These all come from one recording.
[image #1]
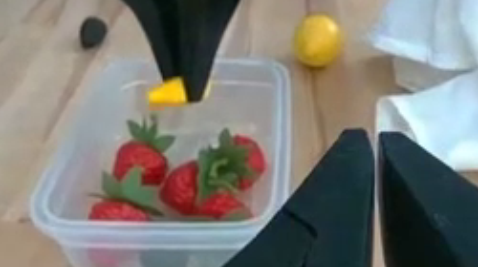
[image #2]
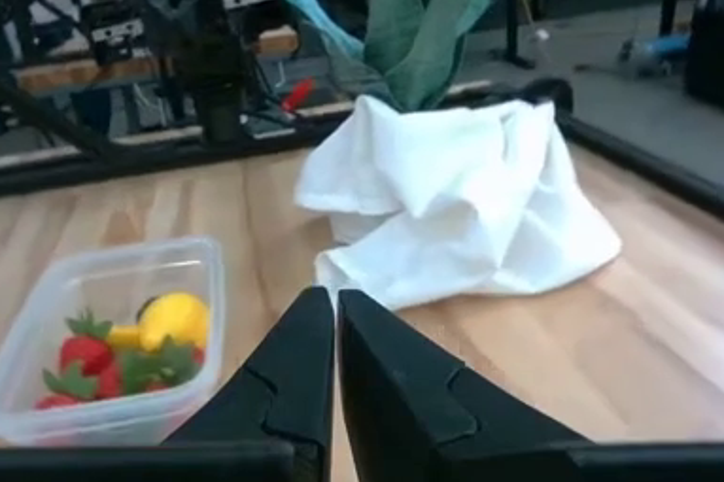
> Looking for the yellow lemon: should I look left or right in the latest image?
left
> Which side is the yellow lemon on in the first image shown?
right
